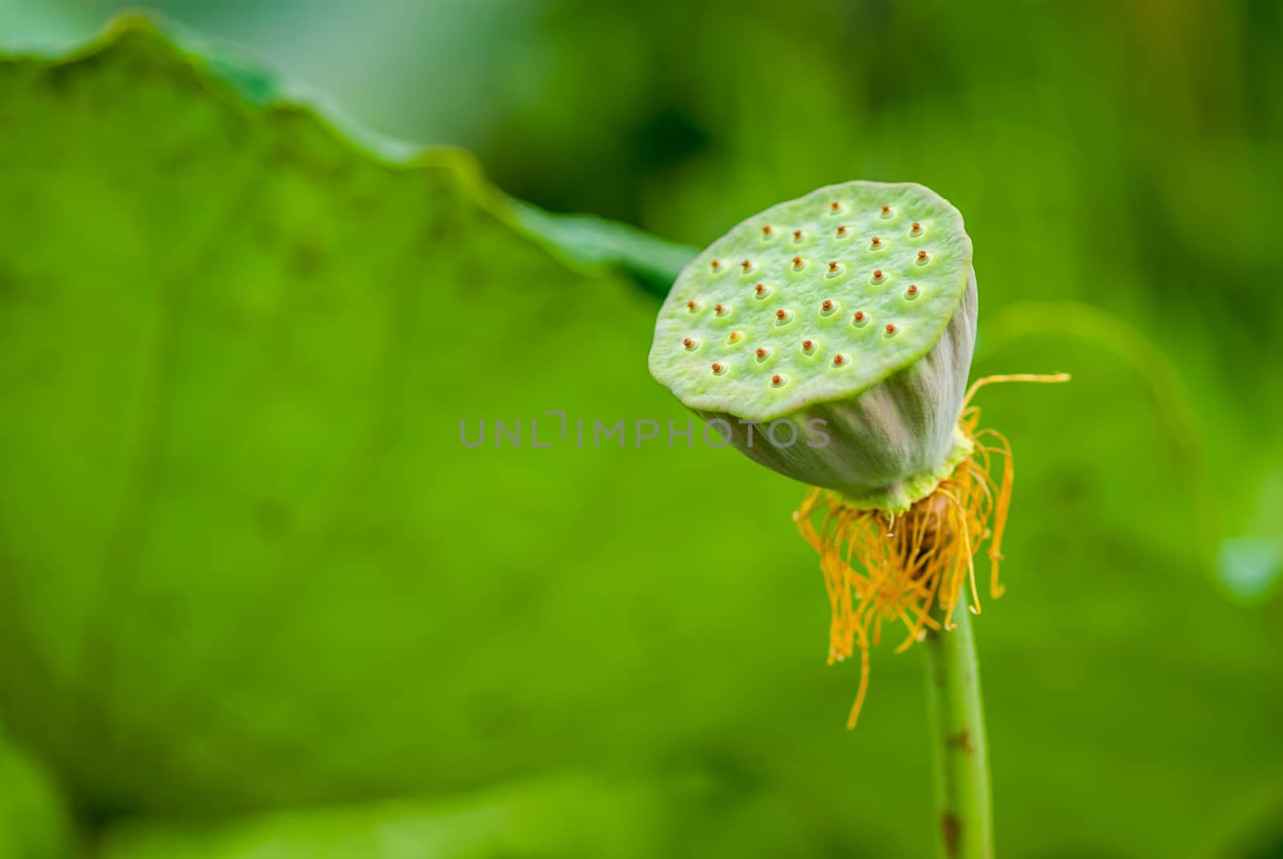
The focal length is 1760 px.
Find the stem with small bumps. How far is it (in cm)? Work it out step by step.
Position in the image: (957, 743)
Endpoints: (957, 606), (968, 858)
Size in the image = √((968 - 957)² + (858 - 606)²) = 252 px
Physical size ≈ 6.2 cm
Distance = focal length · physical size / size in the image = 1760 · 6.2 / 252 = 43.3 cm
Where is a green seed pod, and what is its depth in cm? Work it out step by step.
Position in the image: (833, 339)
Endpoints: (694, 260), (969, 442)
Size in the image = √((969 - 694)² + (442 - 260)²) = 330 px
Physical size ≈ 7.6 cm
Distance = focal length · physical size / size in the image = 1760 · 7.6 / 330 = 40.5 cm
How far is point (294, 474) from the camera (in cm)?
60.0
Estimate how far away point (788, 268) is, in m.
0.428
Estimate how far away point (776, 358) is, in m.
0.403
